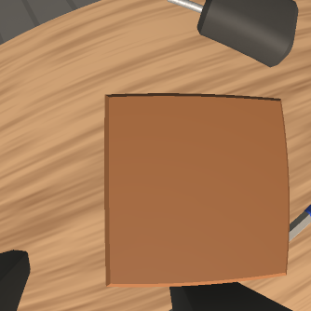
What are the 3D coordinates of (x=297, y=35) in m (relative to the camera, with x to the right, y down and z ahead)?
(0.087, -0.073, 0.135)

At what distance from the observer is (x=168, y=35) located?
0.424 feet

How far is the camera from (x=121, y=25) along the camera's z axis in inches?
5.08

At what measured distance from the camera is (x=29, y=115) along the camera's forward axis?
119 millimetres

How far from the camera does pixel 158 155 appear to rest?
0.067 m

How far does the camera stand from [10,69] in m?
0.122

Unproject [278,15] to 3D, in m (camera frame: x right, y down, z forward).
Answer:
(0.060, -0.068, 0.107)

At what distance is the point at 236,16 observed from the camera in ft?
0.349

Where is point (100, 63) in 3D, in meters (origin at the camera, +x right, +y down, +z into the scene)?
(-0.026, -0.046, 0.125)

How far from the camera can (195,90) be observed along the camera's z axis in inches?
4.93

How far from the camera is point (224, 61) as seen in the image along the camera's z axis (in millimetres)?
129

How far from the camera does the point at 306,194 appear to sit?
0.397 ft
